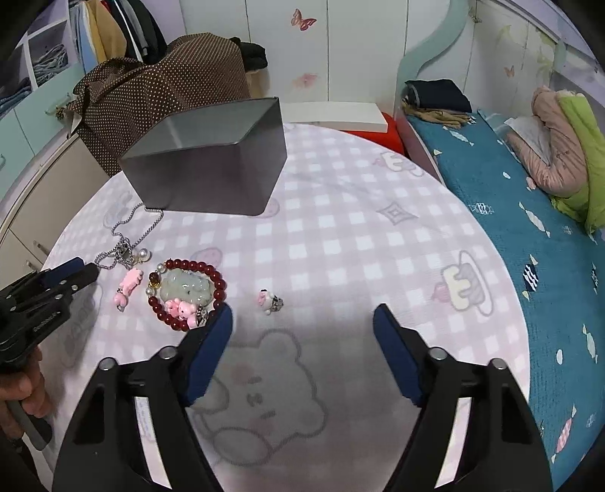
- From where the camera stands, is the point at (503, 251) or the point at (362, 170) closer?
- the point at (362, 170)
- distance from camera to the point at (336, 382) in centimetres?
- approximately 11.2 cm
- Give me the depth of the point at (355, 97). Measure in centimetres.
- approximately 108.2 cm
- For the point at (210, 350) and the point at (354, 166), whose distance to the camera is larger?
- the point at (354, 166)
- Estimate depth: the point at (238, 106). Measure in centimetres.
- approximately 19.7 cm
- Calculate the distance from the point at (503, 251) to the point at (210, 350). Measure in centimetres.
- approximately 67.9 cm
